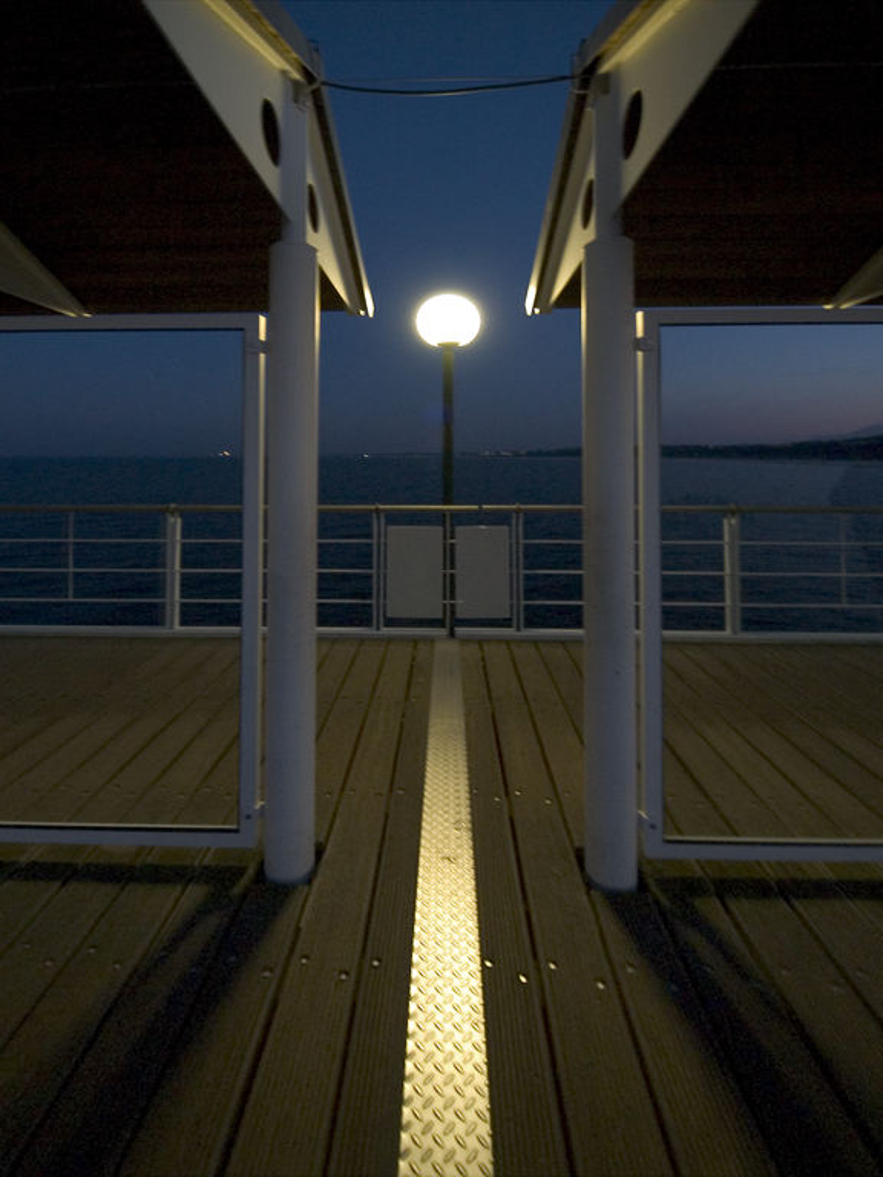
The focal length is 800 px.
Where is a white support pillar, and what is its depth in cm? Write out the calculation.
Pixel: (607, 514)
Opposite edges: (607, 78), (613, 888)
Size in the image = √((613 − 607)² + (888 − 78)²) = 810 px
Real size ≈ 298.5 cm
Depth = focal length × real size ÷ size in the image = 800 × 298.5 ÷ 810 = 294.8 cm
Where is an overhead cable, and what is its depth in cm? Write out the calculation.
Pixel: (448, 89)
Opposite edges: (319, 83), (571, 80)
Size in the image = √((571 − 319)² + (83 − 80)²) = 252 px
Real size ≈ 97.8 cm
Depth = focal length × real size ÷ size in the image = 800 × 97.8 ÷ 252 = 310.5 cm
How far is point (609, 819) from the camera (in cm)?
297.6
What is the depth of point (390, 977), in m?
2.570
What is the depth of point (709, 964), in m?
2.614
